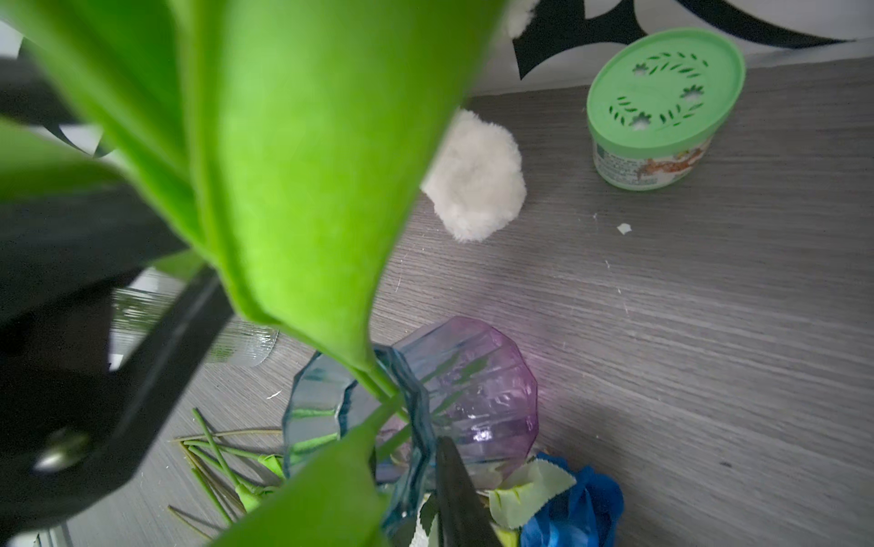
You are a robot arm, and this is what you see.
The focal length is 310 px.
To point right at the round green-lidded tub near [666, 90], the image-frame shift for the gripper is up.
To line the gripper up with the white plush toy near [475, 183], it needs to move 3 centimeters right.
The axial distance from the jaws to the white plush toy near [475, 183] is 13 centimeters.
In this image, the round green-lidded tub sits on the gripper's right.
